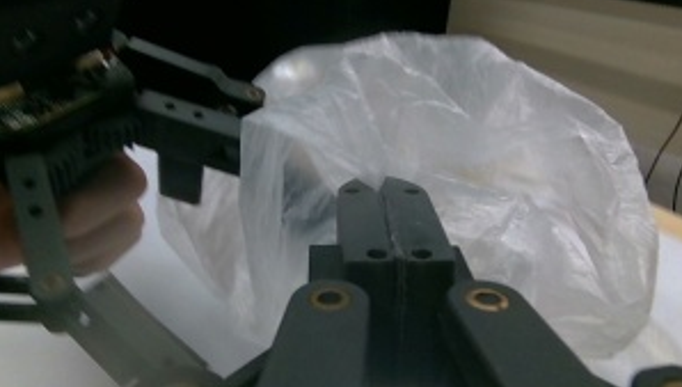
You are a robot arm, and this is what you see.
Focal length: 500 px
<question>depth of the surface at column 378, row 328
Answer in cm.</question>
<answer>Around 8 centimeters.</answer>
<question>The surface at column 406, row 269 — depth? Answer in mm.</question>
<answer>Close to 79 millimeters.</answer>
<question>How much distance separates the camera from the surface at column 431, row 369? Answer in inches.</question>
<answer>Its depth is about 3 inches.</answer>
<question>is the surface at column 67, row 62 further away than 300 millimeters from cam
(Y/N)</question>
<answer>N</answer>
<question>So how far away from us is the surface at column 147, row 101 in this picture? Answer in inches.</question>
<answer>Somewhere near 7 inches.</answer>
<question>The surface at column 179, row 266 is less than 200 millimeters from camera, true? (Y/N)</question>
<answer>N</answer>
